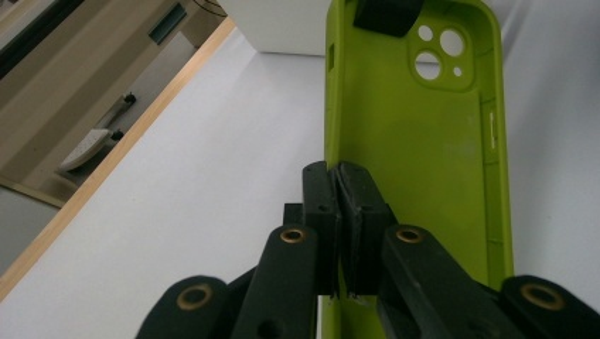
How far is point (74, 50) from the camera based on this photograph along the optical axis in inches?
45.87

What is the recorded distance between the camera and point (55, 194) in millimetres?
1287

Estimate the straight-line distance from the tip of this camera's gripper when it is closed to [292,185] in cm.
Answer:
15.3

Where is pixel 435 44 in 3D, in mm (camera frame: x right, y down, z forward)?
(60, -56, 137)

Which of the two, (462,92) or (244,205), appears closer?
(462,92)

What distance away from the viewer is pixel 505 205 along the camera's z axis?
11.4cm

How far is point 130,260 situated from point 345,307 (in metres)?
0.278

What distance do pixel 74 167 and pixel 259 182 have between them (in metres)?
1.896

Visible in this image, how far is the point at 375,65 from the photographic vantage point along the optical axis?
0.127 m

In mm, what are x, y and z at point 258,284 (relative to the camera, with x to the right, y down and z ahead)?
(-8, 21, 56)

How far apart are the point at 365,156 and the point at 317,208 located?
5.2cm

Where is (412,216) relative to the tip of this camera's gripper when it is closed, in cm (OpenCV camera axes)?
(3.5, 1.2, 0.9)

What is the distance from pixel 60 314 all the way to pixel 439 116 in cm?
39.3

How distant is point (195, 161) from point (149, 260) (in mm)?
113

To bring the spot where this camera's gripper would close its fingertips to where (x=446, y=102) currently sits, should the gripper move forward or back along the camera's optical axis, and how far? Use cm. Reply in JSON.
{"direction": "forward", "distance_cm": 1.8}

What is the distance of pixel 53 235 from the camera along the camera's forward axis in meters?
0.436

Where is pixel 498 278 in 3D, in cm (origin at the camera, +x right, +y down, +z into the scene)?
(7.4, 4.1, 11.3)

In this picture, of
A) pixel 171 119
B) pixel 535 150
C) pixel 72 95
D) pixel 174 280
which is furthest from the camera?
pixel 72 95

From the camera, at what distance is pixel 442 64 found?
137 millimetres

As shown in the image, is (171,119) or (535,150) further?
(171,119)

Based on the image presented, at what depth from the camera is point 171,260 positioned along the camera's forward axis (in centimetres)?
28.2

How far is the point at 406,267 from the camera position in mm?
60

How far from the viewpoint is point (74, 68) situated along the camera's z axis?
118.1 centimetres

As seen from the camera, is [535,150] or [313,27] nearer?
[535,150]

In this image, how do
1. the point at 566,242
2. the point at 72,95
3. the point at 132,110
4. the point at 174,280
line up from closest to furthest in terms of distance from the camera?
the point at 566,242
the point at 174,280
the point at 72,95
the point at 132,110

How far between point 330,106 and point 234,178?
0.213 metres

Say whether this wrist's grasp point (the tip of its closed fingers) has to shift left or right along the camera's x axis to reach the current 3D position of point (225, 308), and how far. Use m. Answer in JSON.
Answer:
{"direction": "left", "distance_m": 0.023}
